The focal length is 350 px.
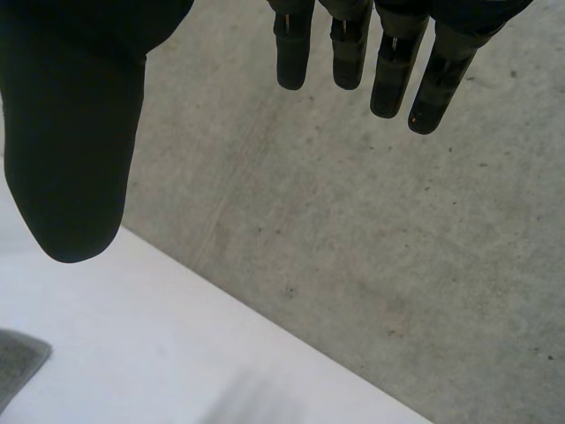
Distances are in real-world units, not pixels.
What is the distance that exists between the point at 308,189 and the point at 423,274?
10.12 inches

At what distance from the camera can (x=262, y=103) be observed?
0.682 meters

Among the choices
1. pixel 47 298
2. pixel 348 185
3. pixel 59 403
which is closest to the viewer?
pixel 59 403

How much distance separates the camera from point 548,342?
22.39 inches

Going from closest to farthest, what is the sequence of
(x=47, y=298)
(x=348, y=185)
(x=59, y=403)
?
(x=59, y=403), (x=47, y=298), (x=348, y=185)

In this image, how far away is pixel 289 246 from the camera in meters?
0.683

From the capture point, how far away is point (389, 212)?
0.627 meters

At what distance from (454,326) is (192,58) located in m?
0.721

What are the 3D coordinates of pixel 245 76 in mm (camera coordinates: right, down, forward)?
(-67, -263, 688)

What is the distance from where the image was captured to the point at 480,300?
1.947 feet

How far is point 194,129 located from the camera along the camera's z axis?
726mm

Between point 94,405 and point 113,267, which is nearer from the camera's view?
point 94,405

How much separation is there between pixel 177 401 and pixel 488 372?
1.709ft

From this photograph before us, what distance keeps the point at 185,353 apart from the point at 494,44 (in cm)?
68.3

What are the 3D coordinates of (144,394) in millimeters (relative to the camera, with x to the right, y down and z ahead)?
(-155, 212, 395)

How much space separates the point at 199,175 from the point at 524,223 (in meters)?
0.603

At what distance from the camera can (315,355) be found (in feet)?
2.149

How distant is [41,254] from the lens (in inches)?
21.92

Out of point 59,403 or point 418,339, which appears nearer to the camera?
point 59,403

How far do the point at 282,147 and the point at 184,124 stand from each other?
22.2 centimetres

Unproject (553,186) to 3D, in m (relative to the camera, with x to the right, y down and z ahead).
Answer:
(0.441, -0.036, 0.555)

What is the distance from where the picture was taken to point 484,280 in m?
0.590

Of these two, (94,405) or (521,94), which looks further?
(521,94)
